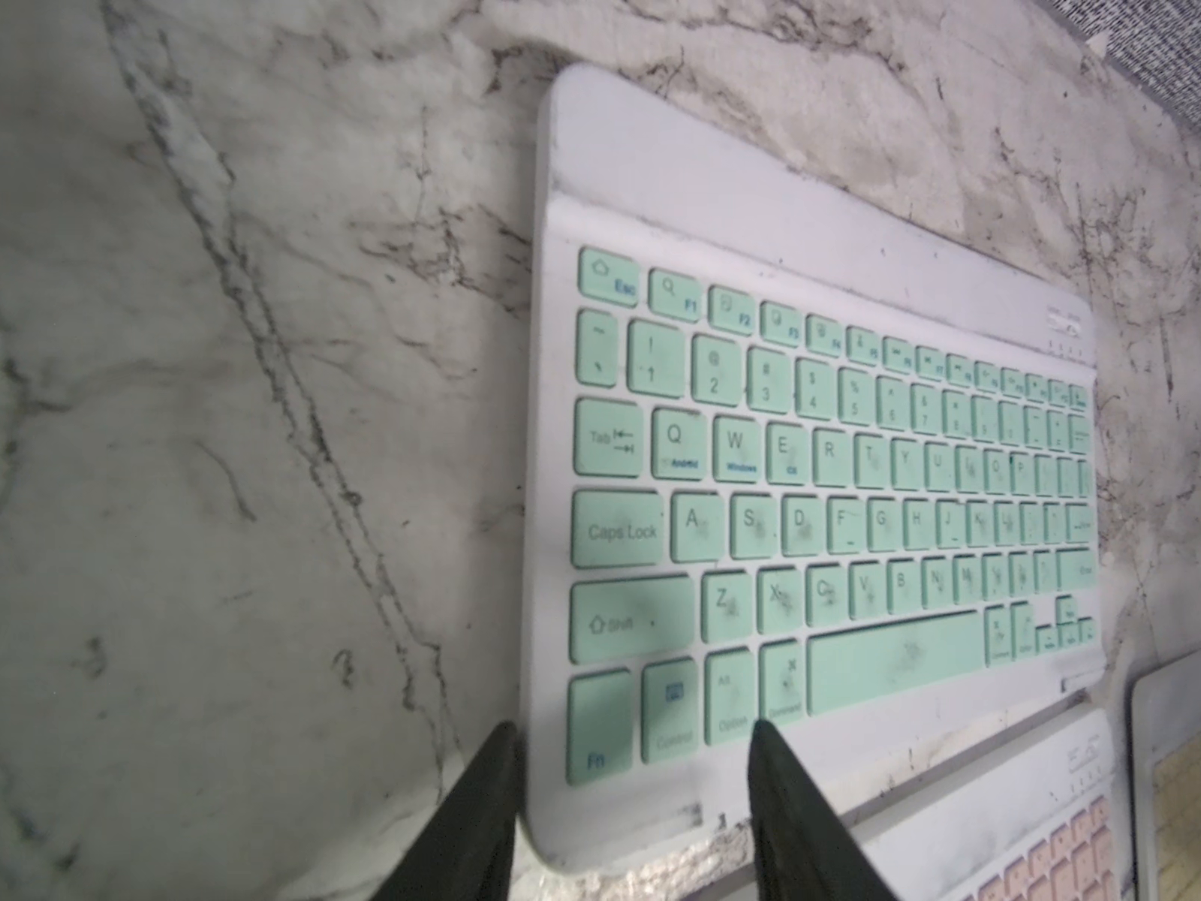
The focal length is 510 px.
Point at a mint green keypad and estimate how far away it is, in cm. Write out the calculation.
Pixel: (598, 332)
Edge pixels: (597, 311), (597, 386)
Apparent size = 386 - 311 = 75 px
Actual size ≈ 1.5 cm
Depth = focal length × actual size / apparent size = 510 × 1.5 / 75 = 10.2 cm
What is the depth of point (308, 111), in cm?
9.0
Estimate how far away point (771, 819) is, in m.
0.07
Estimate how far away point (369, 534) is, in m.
0.09
